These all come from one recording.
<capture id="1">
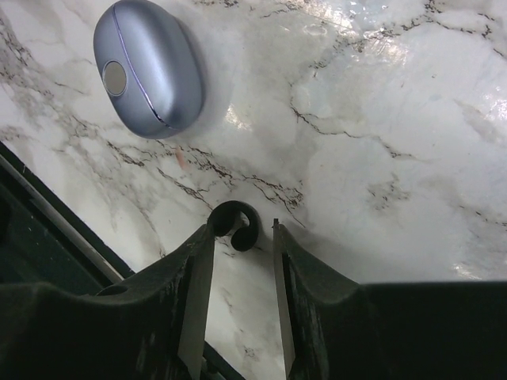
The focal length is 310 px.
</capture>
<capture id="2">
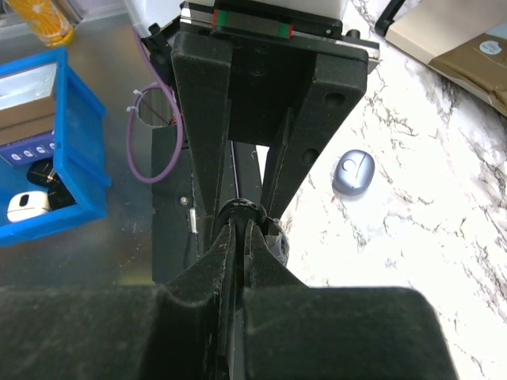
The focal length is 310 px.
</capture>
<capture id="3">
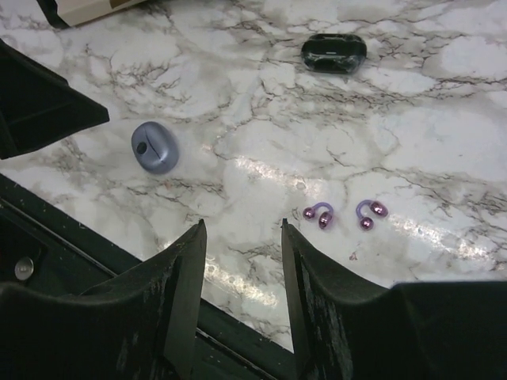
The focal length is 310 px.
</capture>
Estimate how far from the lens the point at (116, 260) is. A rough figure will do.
~37 cm
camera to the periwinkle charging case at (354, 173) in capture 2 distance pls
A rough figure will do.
~40 cm
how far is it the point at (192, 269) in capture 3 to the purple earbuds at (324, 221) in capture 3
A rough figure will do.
~20 cm
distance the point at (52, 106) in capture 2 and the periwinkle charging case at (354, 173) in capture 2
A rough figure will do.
~41 cm
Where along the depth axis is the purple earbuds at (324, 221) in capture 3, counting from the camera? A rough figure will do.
~29 cm
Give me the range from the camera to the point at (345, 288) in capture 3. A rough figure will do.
~7 cm
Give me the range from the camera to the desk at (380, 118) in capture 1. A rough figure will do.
~12 cm
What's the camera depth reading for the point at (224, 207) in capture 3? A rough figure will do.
~34 cm
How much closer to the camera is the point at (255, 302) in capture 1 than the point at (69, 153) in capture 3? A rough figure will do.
24 cm
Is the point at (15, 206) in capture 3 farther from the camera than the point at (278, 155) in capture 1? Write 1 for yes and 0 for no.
1
